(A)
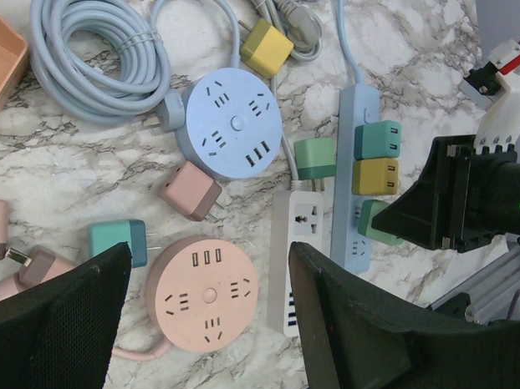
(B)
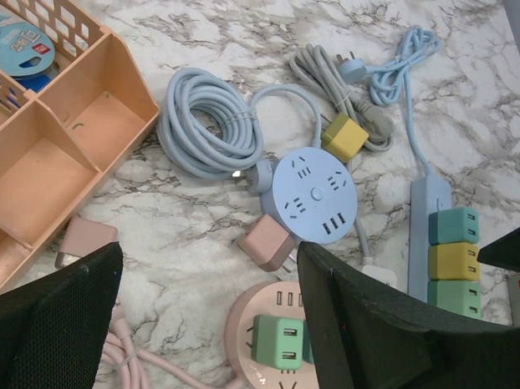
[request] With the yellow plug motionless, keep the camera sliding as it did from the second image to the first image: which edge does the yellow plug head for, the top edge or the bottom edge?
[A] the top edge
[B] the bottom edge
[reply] [A]
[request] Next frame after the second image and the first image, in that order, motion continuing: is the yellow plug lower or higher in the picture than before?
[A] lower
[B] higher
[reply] [B]
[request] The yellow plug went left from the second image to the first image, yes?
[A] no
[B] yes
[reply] [B]
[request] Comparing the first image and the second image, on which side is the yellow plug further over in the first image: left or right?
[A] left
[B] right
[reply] [A]
